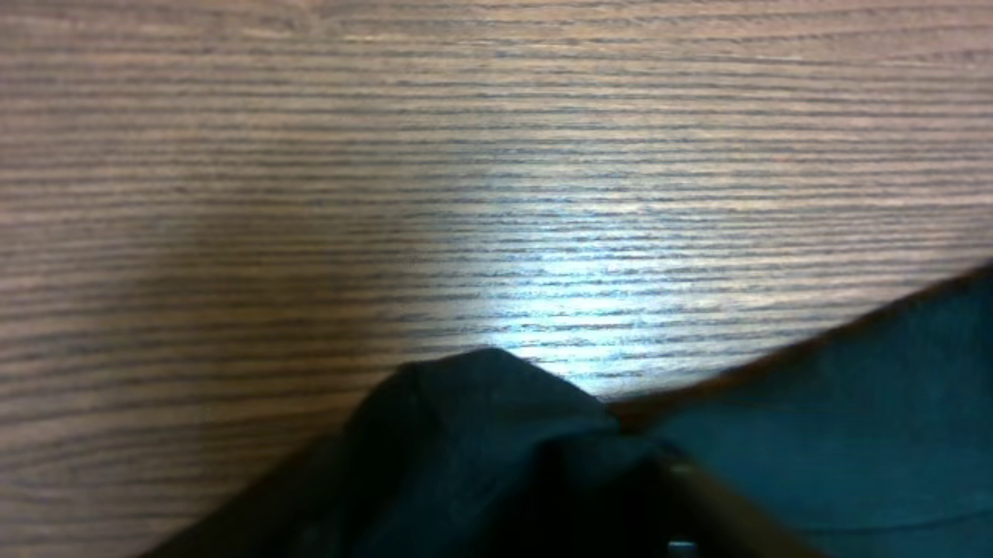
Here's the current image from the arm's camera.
State the distance between the gripper fingertips and the garment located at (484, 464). Tell me briefly.

I'd put it at 0.2 centimetres.

